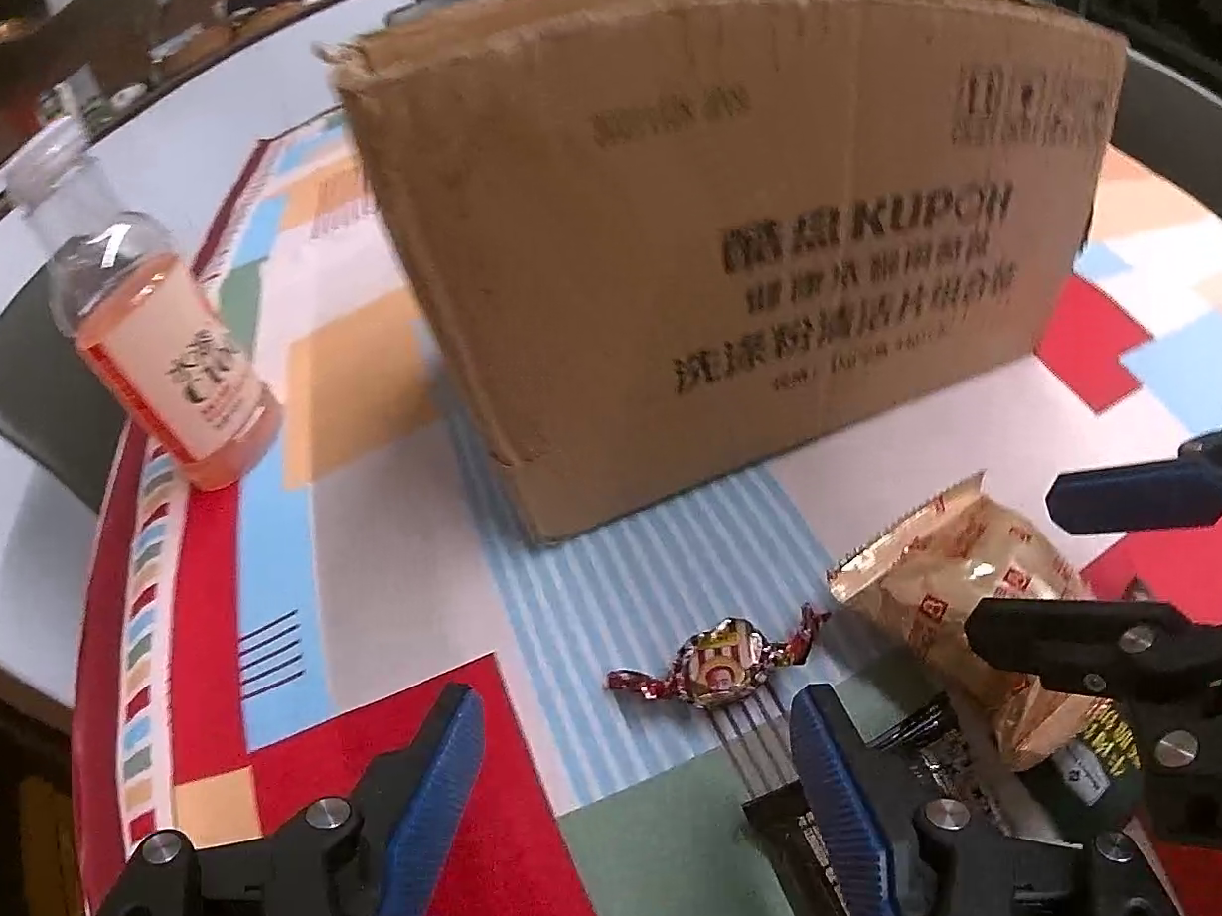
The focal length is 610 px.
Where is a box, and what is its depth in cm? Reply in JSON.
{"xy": [724, 242], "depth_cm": 12.8}
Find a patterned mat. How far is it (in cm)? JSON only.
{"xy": [466, 858], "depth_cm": 15.0}
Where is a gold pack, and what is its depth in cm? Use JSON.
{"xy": [953, 590], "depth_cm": 14.1}
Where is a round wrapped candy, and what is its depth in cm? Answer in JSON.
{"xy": [724, 665], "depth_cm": 15.4}
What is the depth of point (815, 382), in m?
0.182
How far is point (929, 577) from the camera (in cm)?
14.7
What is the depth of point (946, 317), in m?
0.178
